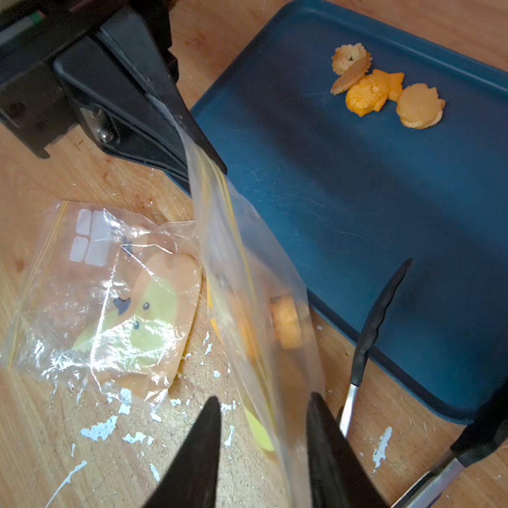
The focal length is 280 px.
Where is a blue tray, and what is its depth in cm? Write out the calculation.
Position in the image: (506, 194)
Opposite edges: (309, 294), (502, 71)
Apparent size = √((502 - 309)² + (294 - 71)²) = 295 px
True size ≈ 27.0 cm
Depth = focal length · true size / apparent size = 280 · 27.0 / 295 = 25.6 cm
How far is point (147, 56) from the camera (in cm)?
13.2
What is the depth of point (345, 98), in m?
0.306
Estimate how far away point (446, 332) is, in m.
0.224
